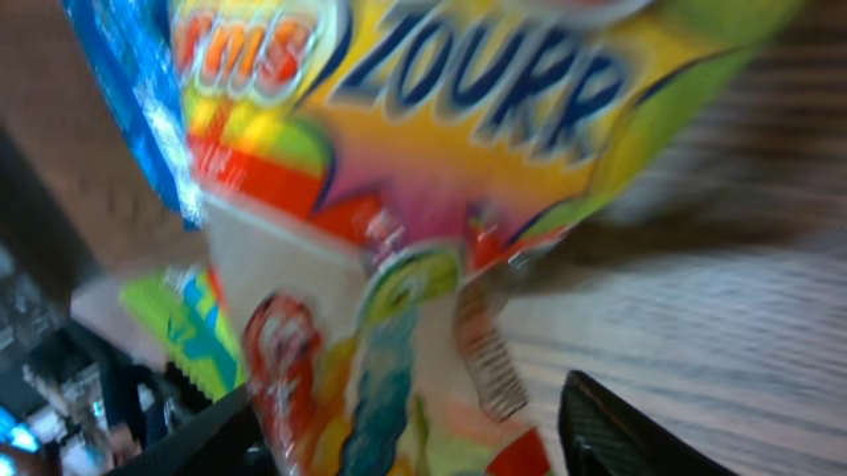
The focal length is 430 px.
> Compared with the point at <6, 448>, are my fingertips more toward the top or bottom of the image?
top
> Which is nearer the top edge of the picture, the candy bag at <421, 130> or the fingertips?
the candy bag at <421, 130>
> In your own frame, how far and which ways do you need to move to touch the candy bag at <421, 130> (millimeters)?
right: 1, then up: 60, then back: 14
